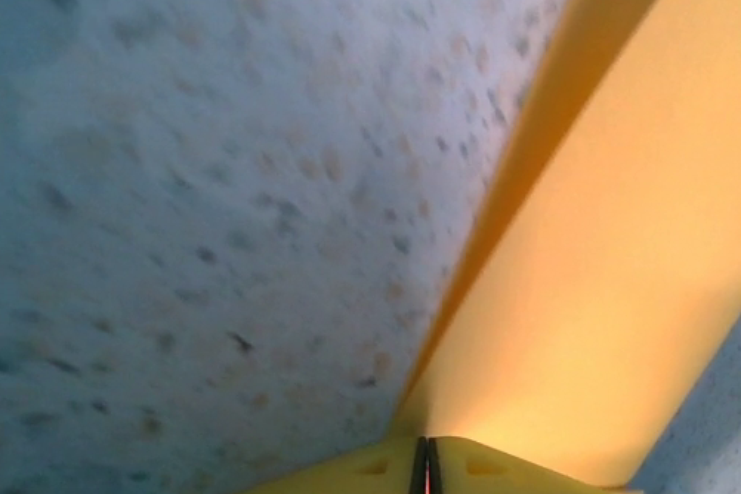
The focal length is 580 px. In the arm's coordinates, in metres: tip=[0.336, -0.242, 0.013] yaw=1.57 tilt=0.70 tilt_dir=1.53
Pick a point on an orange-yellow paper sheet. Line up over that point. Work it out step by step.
Orange-yellow paper sheet: pixel (692, 113)
Spot straight below the gripper: (417, 455)
Error right in the image ≈ 0.064 m
Error up in the image ≈ 0.045 m
Image right, in the arm's axes = (cos(yaw), sin(yaw)) = (cos(1.57), sin(1.57)) = (0.001, 1.000)
Image up, in the arm's axes = (-sin(yaw), cos(yaw)) = (-1.000, 0.001)
Move = error right × image right + error up × image up = 0.064 × (0.001, 1.000) + 0.045 × (-1.000, 0.001) = (-0.045, 0.064) m
Target = tip + move = (0.336, -0.242) + (-0.045, 0.064) = (0.291, -0.178) m
Length of the move = √((-0.045)² + 0.064²) = 0.078 m
Lined up already (within 0.02 m)? 0.078 ≥ 0.02, so no
